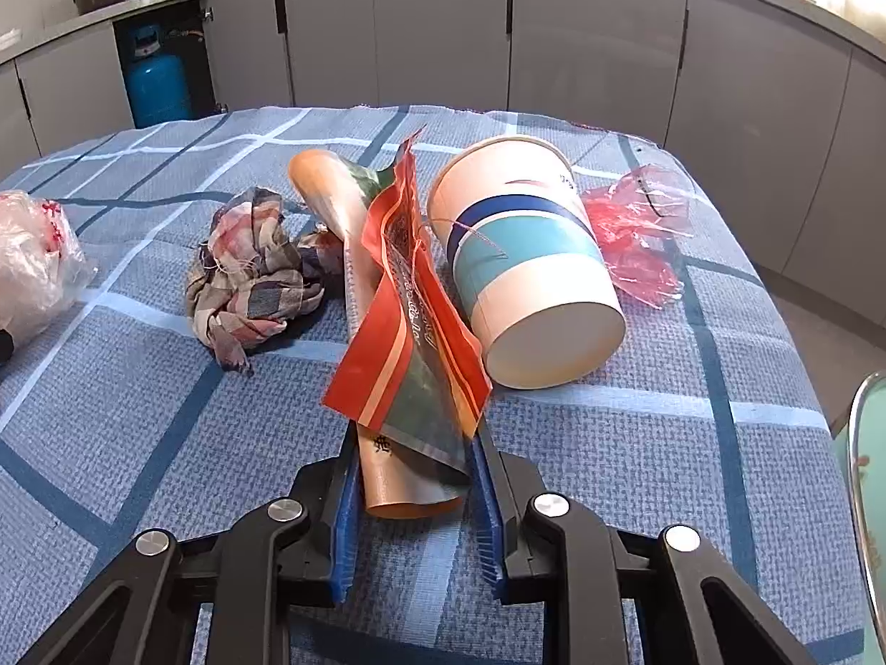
Horizontal move in the image needed to bring the blue gas cylinder to the cup: right.
toward the cup, the camera-relative depth direction for the blue gas cylinder: closer
Toward the cup, the blue gas cylinder must move in the image in this vertical direction: down.
